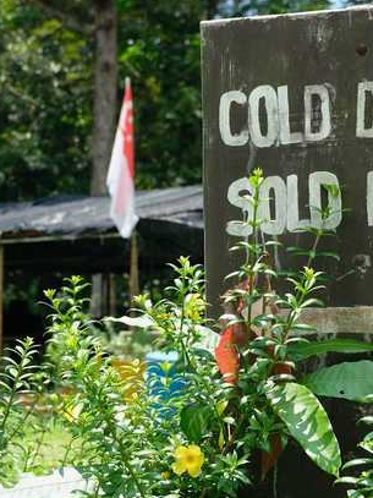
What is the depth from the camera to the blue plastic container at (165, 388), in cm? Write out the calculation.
Edges: (152, 352), (170, 416)
Physical size across the line of sight: about 16.6 cm
Size in the image = sqrt((170 - 152)^2 + (416 - 352)^2) = 66 px
Focal length: about 1000 px
Distance = focal length * physical size / size in the image = 1000 * 16.6 / 66 = 251.5 cm
